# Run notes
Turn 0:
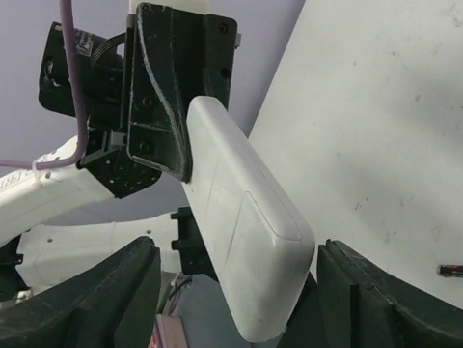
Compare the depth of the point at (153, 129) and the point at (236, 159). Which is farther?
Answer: the point at (153, 129)
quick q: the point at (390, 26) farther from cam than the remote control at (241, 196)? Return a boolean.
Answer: true
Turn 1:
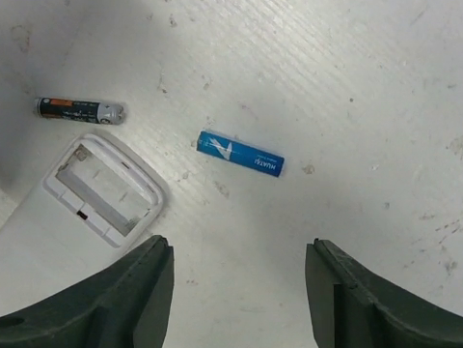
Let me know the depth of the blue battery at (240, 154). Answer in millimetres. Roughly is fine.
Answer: 201 mm
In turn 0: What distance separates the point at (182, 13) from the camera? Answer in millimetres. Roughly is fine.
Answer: 285 mm
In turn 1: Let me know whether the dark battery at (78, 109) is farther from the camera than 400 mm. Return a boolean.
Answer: false
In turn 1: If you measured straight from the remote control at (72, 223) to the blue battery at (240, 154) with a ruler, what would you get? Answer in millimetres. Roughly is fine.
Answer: 89 mm
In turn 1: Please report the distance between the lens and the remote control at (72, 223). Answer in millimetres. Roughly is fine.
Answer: 207 mm
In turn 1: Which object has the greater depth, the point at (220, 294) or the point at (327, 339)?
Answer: the point at (220, 294)
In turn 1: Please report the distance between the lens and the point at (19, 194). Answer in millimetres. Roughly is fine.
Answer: 224 mm
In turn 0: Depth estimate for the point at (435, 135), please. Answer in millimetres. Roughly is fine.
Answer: 386 mm
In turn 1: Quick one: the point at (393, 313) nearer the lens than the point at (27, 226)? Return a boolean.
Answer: true
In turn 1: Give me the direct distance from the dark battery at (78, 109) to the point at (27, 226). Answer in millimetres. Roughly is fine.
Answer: 63 mm
